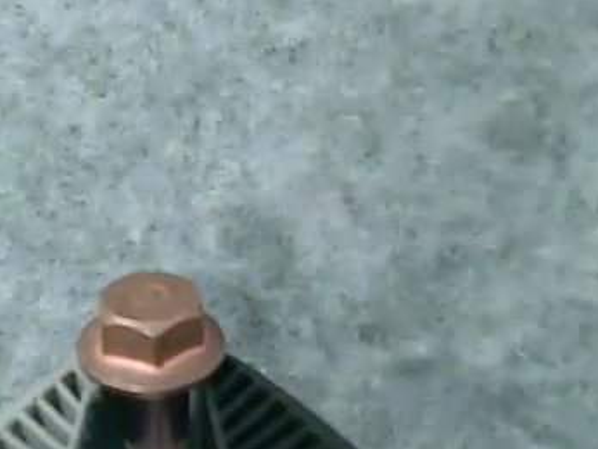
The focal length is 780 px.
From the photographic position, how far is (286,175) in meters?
0.16

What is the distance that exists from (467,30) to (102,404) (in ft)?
0.36

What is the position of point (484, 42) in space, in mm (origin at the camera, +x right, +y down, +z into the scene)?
(38, -37, 168)

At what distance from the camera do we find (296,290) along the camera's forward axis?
0.15 metres

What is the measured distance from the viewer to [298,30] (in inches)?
6.44

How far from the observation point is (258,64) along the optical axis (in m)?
0.16

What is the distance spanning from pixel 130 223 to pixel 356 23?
0.204ft

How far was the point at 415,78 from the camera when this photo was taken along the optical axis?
6.48 inches

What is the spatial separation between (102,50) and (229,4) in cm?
2.8

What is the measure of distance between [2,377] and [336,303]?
66 mm

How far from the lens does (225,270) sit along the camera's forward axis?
152 mm

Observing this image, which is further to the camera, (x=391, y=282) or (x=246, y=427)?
(x=391, y=282)

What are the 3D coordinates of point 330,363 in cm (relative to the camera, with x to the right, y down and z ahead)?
(0.6, 2.7, 15.1)

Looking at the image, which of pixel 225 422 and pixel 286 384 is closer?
pixel 225 422

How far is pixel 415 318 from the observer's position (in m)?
0.15

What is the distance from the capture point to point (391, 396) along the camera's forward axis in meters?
0.15

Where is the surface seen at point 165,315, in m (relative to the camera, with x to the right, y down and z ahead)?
(-0.018, 0.012, 0.106)

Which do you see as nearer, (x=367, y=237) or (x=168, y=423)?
(x=168, y=423)

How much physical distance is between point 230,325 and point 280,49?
0.188ft

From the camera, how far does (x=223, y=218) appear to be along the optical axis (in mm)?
154

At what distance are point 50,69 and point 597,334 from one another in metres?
0.12
